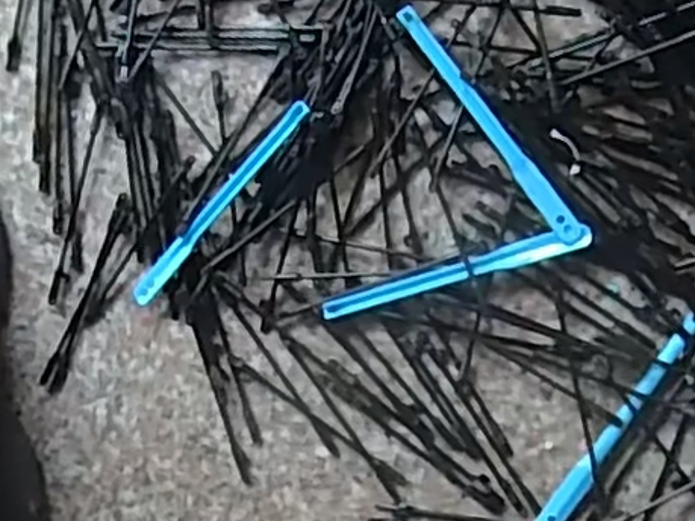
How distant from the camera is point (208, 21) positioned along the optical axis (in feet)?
1.588

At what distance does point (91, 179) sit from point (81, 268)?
51 millimetres

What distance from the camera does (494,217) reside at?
1.511 feet

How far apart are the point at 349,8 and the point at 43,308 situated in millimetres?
242

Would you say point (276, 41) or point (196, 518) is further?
point (196, 518)

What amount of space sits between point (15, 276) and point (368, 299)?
207 millimetres

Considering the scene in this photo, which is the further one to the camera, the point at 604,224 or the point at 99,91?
the point at 99,91

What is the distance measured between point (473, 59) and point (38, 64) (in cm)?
24.3

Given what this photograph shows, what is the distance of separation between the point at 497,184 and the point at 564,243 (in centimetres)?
4.6

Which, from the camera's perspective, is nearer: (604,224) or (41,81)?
(604,224)

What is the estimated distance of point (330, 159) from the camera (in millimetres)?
472

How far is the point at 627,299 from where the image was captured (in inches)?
17.88

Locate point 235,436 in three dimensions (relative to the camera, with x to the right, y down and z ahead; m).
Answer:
(-0.060, 0.096, 0.515)

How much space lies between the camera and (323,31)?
1.526ft

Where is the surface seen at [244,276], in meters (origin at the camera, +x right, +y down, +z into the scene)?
(-0.054, 0.008, 0.495)

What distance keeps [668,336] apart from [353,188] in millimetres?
179

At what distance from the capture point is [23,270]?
53.4 centimetres

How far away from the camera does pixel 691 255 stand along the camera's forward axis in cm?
44.0

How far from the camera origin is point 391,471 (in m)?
0.495

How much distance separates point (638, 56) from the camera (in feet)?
1.395

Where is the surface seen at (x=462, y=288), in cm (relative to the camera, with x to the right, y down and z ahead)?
(5.9, 1.4, 46.4)
